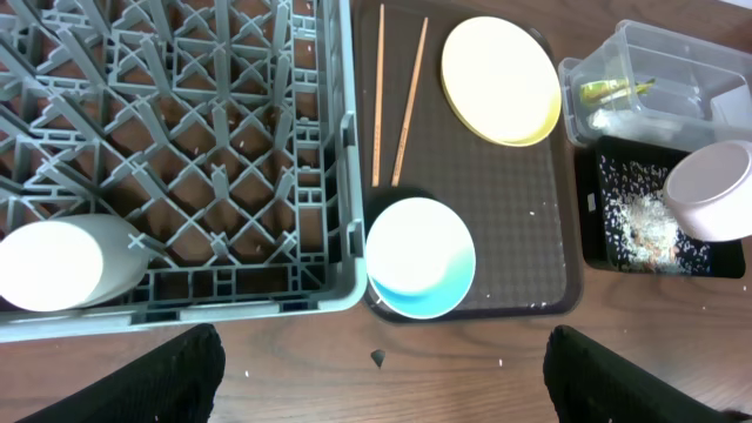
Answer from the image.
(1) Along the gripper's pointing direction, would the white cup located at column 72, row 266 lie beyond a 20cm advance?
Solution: No
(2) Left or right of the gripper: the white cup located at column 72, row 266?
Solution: Left
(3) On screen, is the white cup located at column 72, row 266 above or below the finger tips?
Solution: Above
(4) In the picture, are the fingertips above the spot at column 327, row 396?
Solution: Yes
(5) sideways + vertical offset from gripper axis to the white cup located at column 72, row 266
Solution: Left 19.4cm, down 6.4cm
